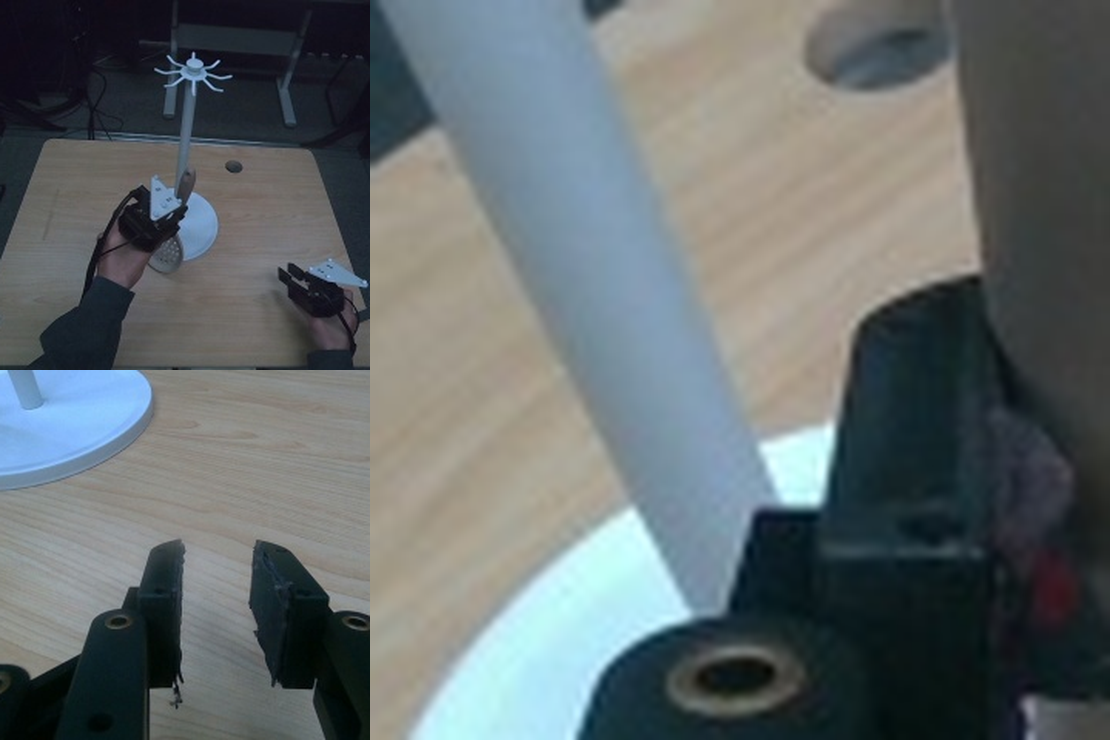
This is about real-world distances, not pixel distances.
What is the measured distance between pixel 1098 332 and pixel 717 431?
0.462 ft

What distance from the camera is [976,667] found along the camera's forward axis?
0.077 meters

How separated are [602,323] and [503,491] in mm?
214

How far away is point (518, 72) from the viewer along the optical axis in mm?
190

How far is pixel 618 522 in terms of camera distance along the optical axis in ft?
1.265

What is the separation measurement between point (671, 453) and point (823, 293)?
21.0cm

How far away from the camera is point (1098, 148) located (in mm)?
76

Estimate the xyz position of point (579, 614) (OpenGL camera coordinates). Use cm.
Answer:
(-3.4, -5.4, -37.2)

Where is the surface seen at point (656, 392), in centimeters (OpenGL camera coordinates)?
(-1.0, -0.3, -21.7)

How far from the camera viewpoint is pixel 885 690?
0.078 metres

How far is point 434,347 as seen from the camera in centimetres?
45.8

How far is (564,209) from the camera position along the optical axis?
0.199 meters

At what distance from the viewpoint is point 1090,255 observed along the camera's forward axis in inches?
3.22

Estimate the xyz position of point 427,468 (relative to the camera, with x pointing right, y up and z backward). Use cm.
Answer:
(-7.6, -2.5, -42.9)

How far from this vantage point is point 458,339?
0.457 metres
